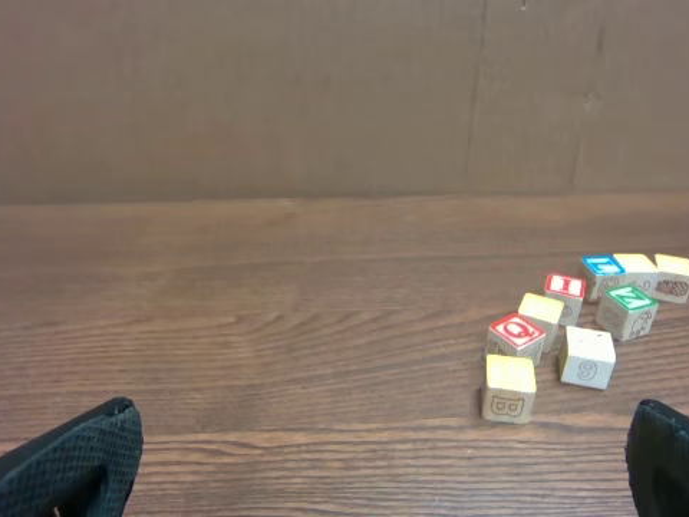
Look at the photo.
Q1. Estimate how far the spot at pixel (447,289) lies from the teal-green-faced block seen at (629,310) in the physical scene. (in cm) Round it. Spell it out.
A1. Fifteen centimetres.

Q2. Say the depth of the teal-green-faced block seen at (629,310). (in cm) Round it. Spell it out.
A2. Thirty-four centimetres.

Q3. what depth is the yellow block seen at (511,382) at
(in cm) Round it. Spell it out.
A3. Twenty-eight centimetres.

